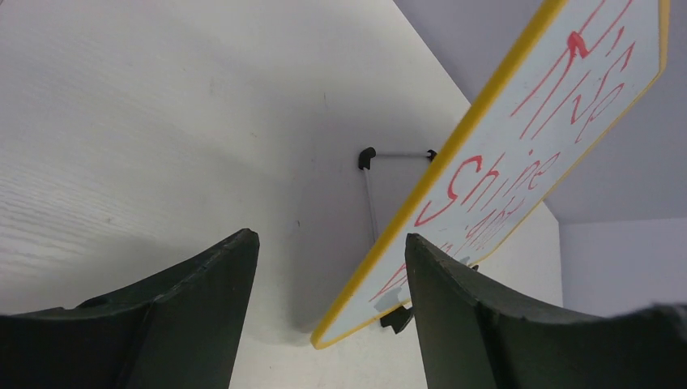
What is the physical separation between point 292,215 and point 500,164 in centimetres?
14.9

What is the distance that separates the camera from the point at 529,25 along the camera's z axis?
13.6cm

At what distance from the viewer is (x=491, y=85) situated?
146 millimetres

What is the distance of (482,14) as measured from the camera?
0.43 m

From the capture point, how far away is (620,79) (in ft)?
0.86

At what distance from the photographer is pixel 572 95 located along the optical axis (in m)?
0.21

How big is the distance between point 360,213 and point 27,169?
0.23m

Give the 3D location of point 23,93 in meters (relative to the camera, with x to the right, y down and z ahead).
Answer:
(-0.148, -0.049, 0.161)

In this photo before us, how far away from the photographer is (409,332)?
0.36 m

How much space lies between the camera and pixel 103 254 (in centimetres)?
17.6

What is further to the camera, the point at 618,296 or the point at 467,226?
the point at 618,296

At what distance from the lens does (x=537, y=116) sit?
7.77 inches

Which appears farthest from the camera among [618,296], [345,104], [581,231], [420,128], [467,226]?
[581,231]

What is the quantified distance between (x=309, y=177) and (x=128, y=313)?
22.5 cm

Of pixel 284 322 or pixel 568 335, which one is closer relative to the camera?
pixel 568 335

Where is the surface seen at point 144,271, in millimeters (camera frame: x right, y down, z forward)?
(-107, 40, 190)

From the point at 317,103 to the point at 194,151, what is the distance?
4.82 inches
